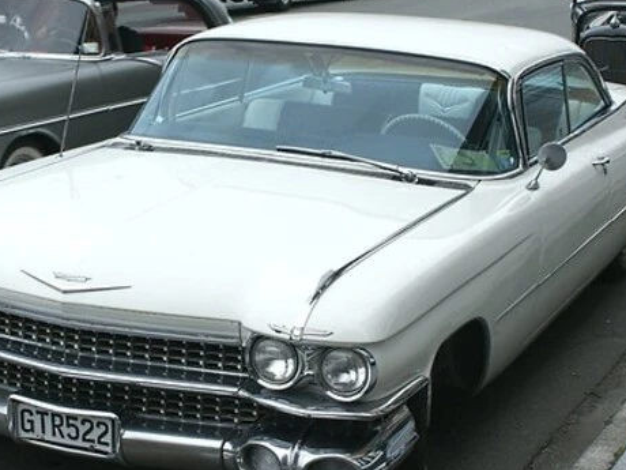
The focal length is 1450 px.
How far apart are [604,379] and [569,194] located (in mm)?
982

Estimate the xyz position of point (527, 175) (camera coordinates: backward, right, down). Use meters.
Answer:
(-6.04, 0.89, -0.25)

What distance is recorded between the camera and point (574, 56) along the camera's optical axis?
7.39 m

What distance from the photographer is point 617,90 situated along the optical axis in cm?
829

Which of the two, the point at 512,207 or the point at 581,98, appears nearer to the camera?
the point at 512,207

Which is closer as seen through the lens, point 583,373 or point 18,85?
point 583,373

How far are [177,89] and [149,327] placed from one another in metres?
2.12

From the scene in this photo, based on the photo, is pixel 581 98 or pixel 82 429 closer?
pixel 82 429

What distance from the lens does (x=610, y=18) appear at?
12.1 metres

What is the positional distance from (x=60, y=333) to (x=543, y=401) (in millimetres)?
2514

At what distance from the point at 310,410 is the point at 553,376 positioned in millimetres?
2623

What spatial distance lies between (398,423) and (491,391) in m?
1.97

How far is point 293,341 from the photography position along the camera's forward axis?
4.39 m

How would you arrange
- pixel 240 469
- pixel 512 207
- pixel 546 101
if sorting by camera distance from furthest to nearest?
1. pixel 546 101
2. pixel 512 207
3. pixel 240 469

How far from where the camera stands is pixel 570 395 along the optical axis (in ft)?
21.4

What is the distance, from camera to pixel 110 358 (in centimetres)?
474

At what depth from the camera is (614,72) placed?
10689 mm

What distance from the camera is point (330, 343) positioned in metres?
4.39

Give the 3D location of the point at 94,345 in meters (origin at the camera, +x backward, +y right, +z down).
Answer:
(-4.75, -0.72, 0.36)

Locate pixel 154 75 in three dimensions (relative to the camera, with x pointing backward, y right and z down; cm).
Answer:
(-979, -107, -108)

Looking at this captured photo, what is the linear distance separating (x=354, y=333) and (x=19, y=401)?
1180mm

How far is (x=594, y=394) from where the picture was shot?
6549 mm

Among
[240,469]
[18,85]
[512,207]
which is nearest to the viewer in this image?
[240,469]
